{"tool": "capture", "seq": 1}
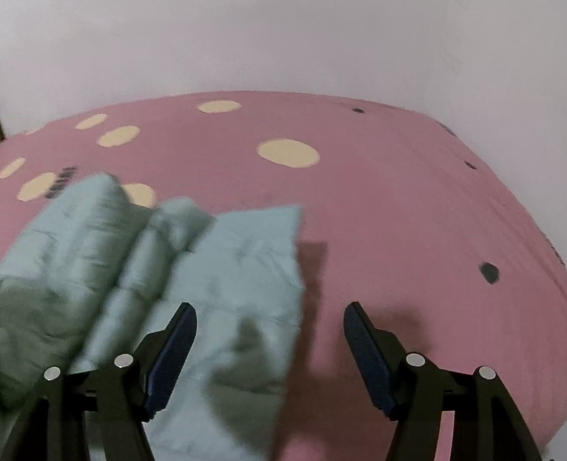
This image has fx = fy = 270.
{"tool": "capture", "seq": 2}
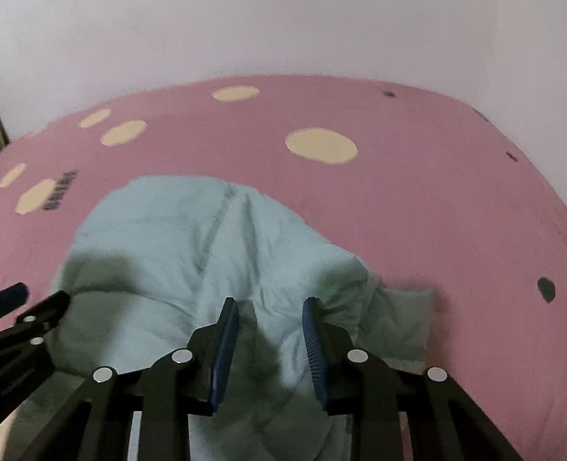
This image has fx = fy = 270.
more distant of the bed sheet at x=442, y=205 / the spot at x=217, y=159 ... the spot at x=217, y=159
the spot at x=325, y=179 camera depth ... 34.6 cm
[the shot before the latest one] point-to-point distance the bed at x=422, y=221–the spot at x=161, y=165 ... 44.1 cm
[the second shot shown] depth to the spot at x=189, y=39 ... 58.6 cm
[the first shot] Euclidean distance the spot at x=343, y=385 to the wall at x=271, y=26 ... 88.9 cm
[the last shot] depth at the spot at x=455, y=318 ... 20.7 cm
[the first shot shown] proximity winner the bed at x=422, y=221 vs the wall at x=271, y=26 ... the bed
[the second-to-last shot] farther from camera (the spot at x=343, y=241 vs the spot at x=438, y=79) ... the spot at x=438, y=79
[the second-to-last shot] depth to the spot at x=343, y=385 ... 19.5 cm
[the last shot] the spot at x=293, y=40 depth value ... 62.7 cm
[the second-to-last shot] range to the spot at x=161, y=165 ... 42.5 cm
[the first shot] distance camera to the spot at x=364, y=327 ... 9.3 cm
